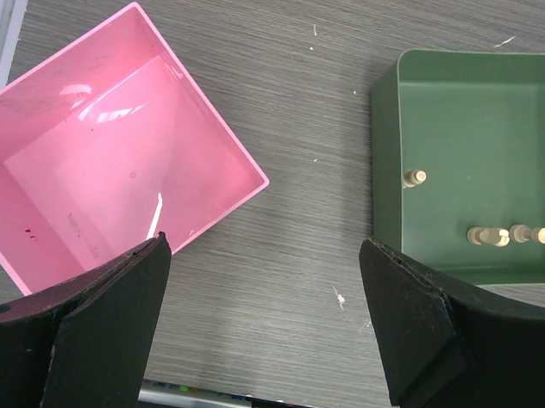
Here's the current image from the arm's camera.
What margin of depth does the spot at (274, 374) have over the spot at (108, 313)? -> My estimate is 8.0 inches.
What's the as-the-crow-flies distance from the spot at (222, 234) to the spot at (408, 87)? -> They're about 8.5 inches apart.
Tell me: the spot at (404, 260) or the spot at (468, 257), which is nearer the camera? -> Pretty sure it's the spot at (404, 260).
Distance between the spot at (74, 116) and the spot at (274, 374) please -> Just about 10.9 inches.
How far does the spot at (468, 257) sit from the spot at (108, 313)? -> About 12.5 inches, straight-line.
So how far away from us is the spot at (222, 234) in this picture? -> Somewhere near 11.5 inches.
In this picture, how far from the camera is the spot at (408, 87)? -> I'd say 12.2 inches.
